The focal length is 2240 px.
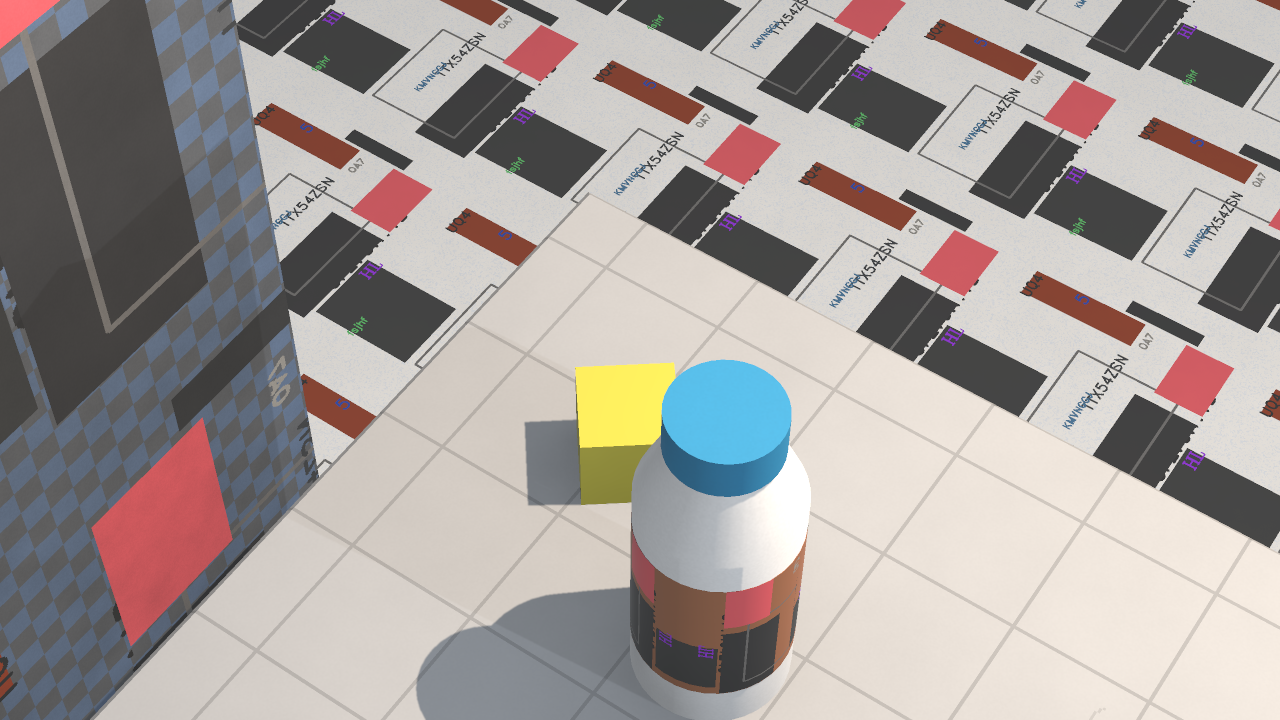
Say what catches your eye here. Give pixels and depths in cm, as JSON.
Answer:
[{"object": "bottle", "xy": [717, 544], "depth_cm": 52.5}]

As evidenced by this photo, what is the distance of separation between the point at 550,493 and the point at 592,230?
0.324ft

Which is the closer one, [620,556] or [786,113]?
[620,556]

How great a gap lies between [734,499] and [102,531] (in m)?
0.414

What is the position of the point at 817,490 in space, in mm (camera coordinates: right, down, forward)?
(50, 37, 633)

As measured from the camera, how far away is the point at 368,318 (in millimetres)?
1852

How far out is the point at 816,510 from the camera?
24.77 inches

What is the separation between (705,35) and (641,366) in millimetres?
1467

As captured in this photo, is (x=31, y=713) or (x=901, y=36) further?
(x=901, y=36)

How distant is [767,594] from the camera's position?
0.544 metres

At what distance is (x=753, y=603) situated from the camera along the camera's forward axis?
0.544m

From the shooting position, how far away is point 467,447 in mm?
641

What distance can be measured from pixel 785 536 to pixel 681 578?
2.7cm

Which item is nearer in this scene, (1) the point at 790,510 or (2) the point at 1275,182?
(1) the point at 790,510

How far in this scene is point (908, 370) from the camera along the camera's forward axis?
2.164ft

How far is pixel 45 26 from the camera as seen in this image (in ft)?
2.275

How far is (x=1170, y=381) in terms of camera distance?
1.820 metres

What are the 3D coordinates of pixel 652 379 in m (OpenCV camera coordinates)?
(0.003, 0.005, 0.622)
